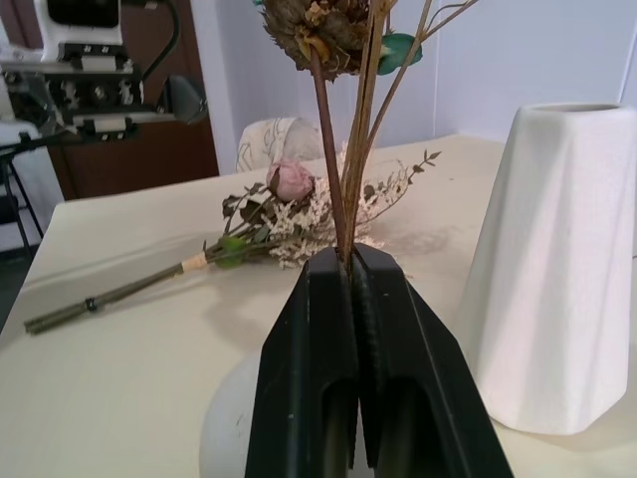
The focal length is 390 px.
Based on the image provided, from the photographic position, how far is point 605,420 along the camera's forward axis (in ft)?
0.60

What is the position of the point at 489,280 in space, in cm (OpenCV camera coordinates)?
(8.2, 2.0, 17.9)

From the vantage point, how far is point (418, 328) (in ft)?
0.21

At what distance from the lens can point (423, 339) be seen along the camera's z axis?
0.06 meters

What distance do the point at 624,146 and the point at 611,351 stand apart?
0.09 metres

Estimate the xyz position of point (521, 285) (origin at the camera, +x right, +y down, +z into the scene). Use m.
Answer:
(0.089, 0.021, 0.164)

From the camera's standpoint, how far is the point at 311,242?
0.35 m

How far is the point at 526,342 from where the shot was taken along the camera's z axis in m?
0.17

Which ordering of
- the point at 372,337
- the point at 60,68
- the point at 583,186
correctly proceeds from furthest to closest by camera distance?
the point at 60,68 → the point at 583,186 → the point at 372,337

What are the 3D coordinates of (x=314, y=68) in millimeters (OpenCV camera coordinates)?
(1, -45, 104)

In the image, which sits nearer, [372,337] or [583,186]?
[372,337]

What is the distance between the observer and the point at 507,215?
167mm

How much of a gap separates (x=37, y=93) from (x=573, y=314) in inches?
11.74

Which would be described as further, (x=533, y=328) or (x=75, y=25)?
(x=75, y=25)

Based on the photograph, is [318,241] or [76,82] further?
[318,241]

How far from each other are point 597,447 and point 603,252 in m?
0.09

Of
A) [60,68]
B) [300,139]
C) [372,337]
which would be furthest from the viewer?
[300,139]

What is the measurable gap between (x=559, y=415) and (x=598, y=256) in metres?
0.08

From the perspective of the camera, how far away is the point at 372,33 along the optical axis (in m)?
0.10

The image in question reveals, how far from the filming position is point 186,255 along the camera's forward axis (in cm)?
39.6

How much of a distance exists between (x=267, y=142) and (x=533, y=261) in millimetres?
1202

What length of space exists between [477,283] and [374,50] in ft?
0.44

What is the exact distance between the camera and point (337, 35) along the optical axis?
0.337ft
